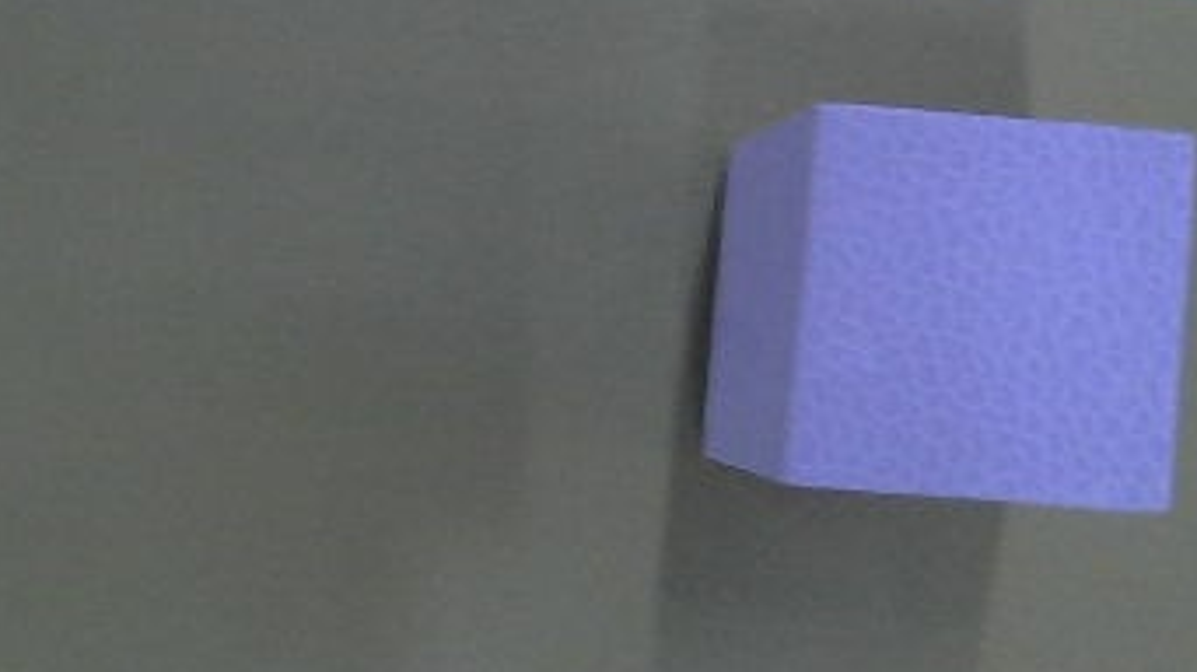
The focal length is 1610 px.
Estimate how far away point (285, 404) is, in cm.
31.0
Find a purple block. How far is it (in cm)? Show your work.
Pixel: (950, 292)
Edges: (720, 286), (1180, 323)
Size in pixels = √((1180 - 720)² + (323 - 286)²) = 461 px
True size ≈ 7.6 cm
Depth = focal length · true size / size in pixels = 1610 · 7.6 / 461 = 26.5 cm
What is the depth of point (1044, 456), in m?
0.250
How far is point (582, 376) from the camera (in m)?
0.311
